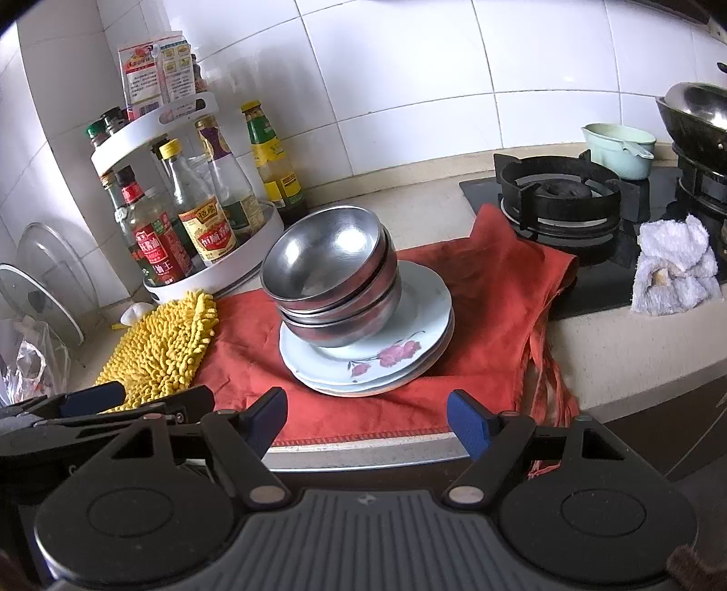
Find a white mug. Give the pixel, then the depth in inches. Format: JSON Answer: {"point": null, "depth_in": null}
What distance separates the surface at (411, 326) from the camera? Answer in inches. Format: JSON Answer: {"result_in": 12.0}
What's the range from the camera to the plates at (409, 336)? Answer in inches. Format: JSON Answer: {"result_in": 11.6}
